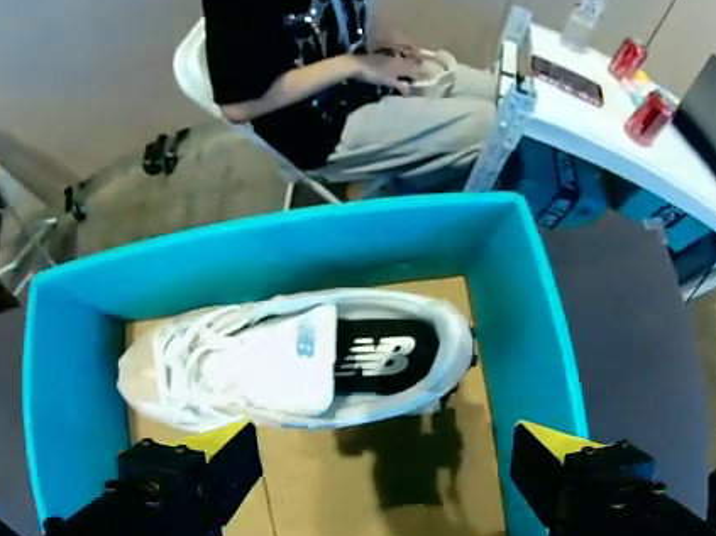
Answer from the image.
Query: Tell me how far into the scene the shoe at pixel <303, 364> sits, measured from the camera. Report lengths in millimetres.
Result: 200 millimetres.
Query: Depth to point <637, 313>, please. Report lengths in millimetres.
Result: 323 millimetres.
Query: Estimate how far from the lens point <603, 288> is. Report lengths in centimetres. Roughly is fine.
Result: 34 centimetres.
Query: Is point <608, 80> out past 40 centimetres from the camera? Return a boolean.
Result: True
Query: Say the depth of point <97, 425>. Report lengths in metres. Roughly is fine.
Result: 0.23 metres.
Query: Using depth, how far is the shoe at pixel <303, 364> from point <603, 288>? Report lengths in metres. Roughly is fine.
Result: 0.34 metres.
